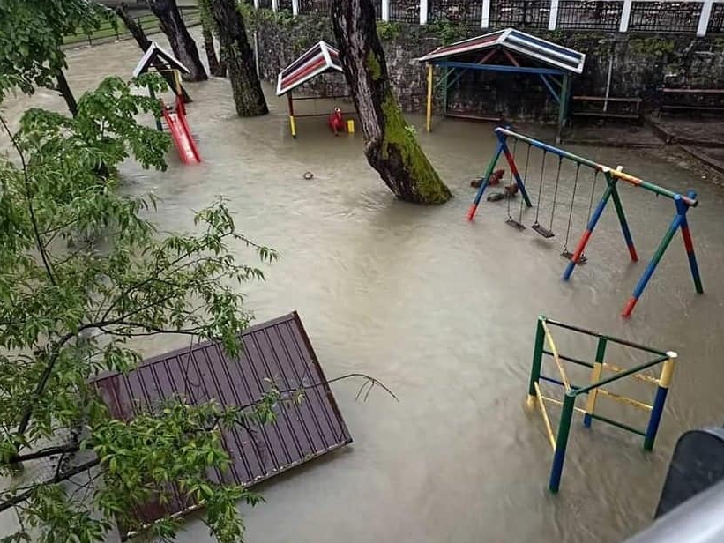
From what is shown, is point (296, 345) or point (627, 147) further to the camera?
point (627, 147)

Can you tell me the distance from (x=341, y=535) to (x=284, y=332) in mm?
1832

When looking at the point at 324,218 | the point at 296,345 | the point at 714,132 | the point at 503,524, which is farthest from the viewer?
the point at 714,132

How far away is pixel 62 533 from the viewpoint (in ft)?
8.19

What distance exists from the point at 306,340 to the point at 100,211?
9.61 feet

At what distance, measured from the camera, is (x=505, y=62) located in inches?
508

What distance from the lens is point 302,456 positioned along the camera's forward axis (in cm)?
514

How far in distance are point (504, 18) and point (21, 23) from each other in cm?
993

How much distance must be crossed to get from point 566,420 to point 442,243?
4.54 m

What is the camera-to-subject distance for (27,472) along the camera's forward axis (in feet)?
17.1

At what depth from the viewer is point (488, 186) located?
1035cm

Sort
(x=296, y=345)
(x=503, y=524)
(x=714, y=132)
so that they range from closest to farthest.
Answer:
1. (x=503, y=524)
2. (x=296, y=345)
3. (x=714, y=132)

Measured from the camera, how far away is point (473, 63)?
42.1 feet

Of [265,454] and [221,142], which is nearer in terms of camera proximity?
[265,454]

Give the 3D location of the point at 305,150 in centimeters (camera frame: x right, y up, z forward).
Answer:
(-116, 251, 1263)

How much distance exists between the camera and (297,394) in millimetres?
3399

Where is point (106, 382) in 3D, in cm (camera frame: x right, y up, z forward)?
(-212, -92, 512)

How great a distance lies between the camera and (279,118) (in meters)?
14.7

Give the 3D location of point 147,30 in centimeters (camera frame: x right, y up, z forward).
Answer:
(-956, 1078, 2749)

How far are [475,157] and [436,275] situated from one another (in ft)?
15.9

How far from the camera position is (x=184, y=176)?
1128 cm

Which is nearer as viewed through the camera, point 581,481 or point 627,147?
point 581,481

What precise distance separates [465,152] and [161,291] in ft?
31.5
